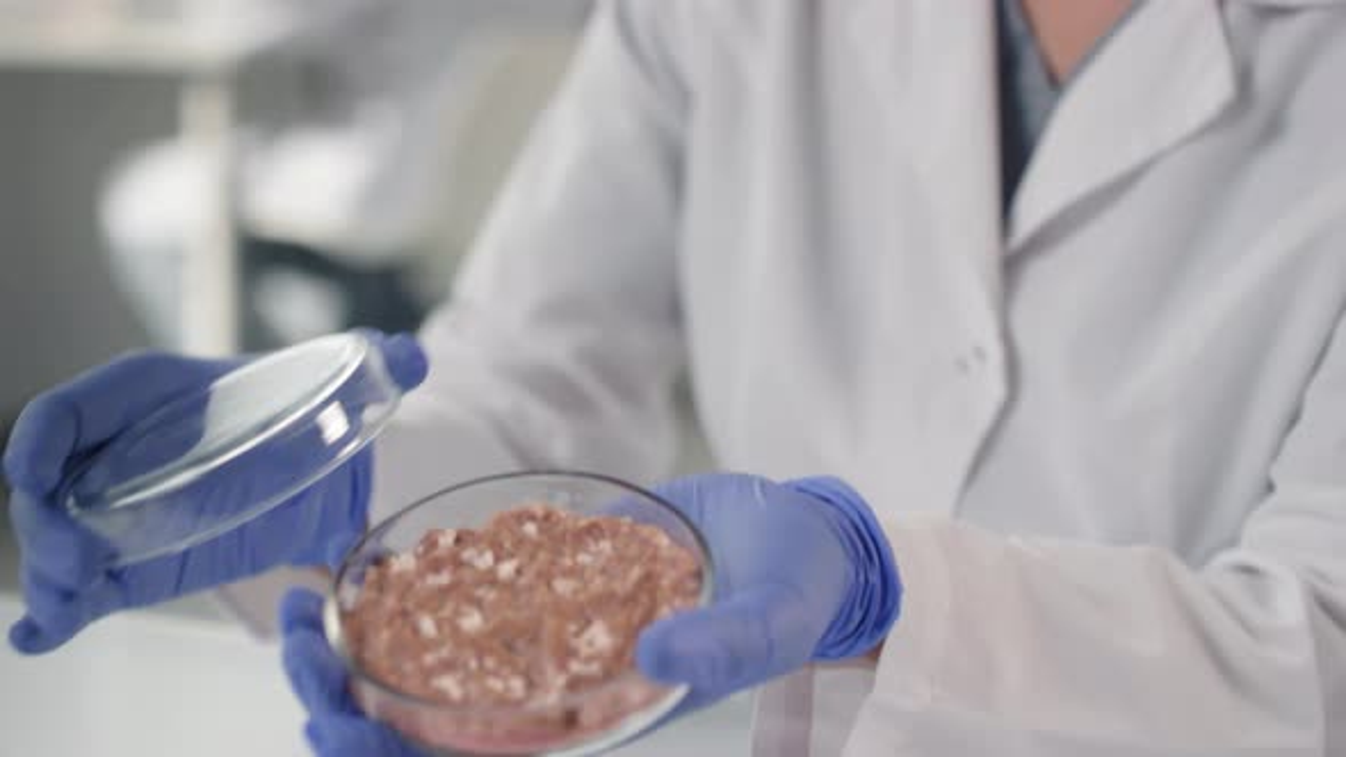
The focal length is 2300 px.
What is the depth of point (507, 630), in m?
0.593
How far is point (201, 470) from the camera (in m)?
0.618
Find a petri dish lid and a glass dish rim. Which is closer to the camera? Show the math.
Petri dish lid: at (233, 448), depth: about 62.2 cm
Glass dish rim: at (569, 698), depth: about 56.2 cm
Compare the depths: 56.2 < 62.2
Answer: glass dish rim
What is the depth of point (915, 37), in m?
0.838
